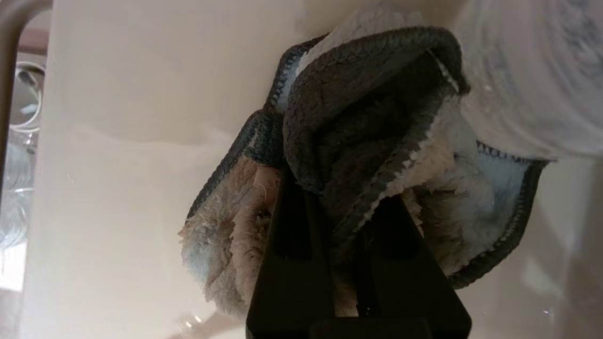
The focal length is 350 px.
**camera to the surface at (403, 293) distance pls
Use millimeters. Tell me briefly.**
Its depth is about 75mm.

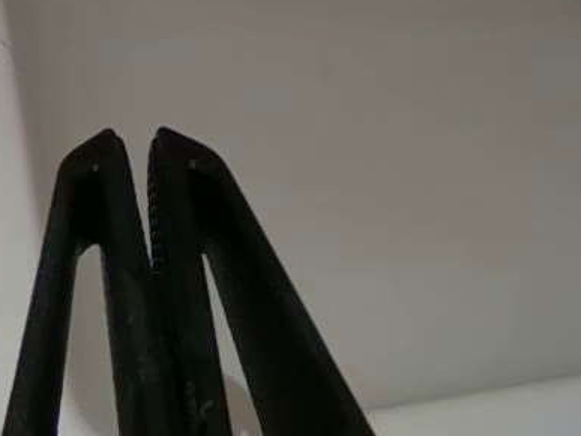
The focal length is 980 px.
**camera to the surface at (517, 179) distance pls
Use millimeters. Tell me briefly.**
Its depth is about 340mm.

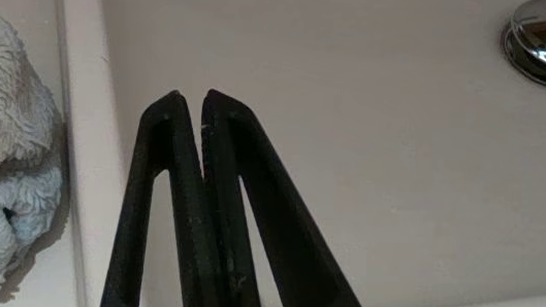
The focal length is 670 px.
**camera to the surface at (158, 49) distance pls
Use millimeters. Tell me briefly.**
Its depth is about 340mm.

